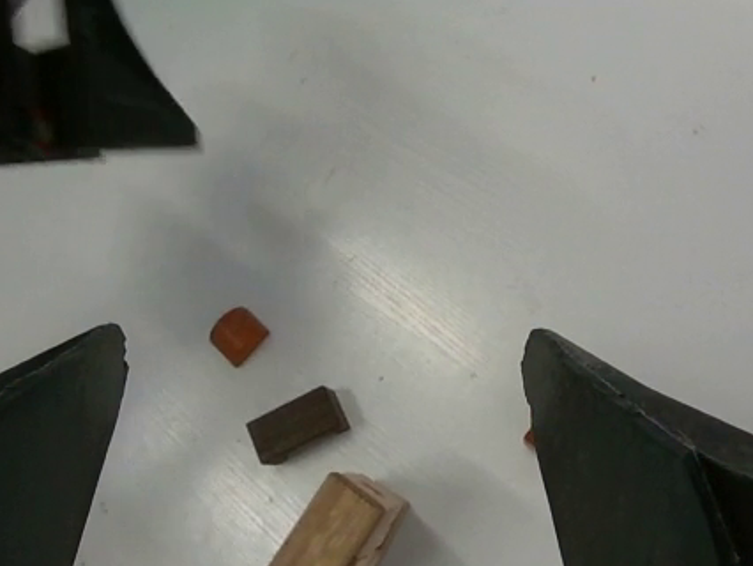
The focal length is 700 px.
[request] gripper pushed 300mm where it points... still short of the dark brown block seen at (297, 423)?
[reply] No
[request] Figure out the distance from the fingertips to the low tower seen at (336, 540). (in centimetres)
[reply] That's about 21.5cm.
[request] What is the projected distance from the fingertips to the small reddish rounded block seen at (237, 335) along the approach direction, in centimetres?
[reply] The small reddish rounded block seen at (237, 335) is 19.9cm ahead.
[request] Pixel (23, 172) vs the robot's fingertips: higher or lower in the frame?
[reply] In the frame, pixel (23, 172) appears higher than the robot's fingertips.
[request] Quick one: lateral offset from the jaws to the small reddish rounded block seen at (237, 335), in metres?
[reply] About 0.075m left.
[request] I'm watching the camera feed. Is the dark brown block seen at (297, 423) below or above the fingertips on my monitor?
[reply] The dark brown block seen at (297, 423) appears below the fingertips in the picture.
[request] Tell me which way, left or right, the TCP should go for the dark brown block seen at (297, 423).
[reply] Left for the dark brown block seen at (297, 423).
